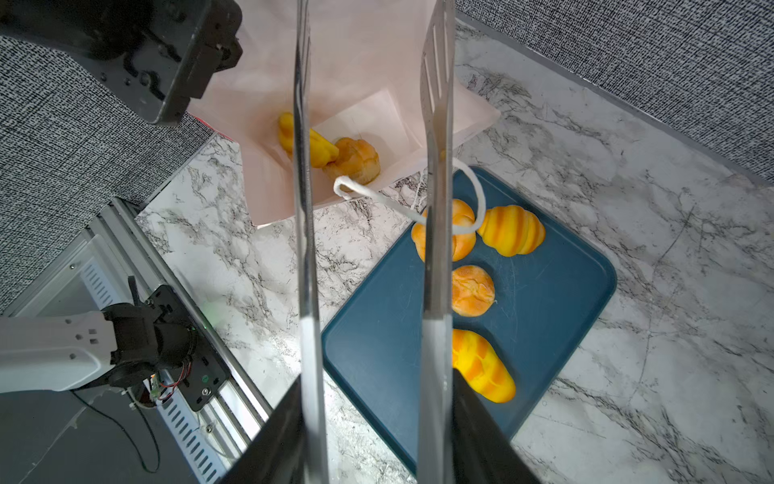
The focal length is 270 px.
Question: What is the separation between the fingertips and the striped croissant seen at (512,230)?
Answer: From the fingertips, the distance to the striped croissant seen at (512,230) comes to 33.9 cm.

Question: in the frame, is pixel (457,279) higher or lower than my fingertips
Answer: Pixel (457,279) is higher in the frame.

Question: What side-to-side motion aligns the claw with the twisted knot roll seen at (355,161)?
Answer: In the left-right direction, the twisted knot roll seen at (355,161) is displaced from the claw by 3.1 cm to the left.

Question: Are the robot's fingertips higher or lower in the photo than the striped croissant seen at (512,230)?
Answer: In the photo, the robot's fingertips appear lower than the striped croissant seen at (512,230).

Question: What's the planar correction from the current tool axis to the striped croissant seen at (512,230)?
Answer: The sideways and vertical offset from the gripper's axis to the striped croissant seen at (512,230) is 18.3 cm to the right and 7.3 cm down.

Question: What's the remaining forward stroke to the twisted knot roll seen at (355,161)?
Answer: Ignoring sideways offset, the twisted knot roll seen at (355,161) is ahead of the fingertips along the gripper's pointing direction by 29.4 cm.

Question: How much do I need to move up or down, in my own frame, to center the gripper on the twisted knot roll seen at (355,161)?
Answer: In the wrist camera image, the vertical offset of the twisted knot roll seen at (355,161) from the gripper's pointing line is 1.0 cm up.

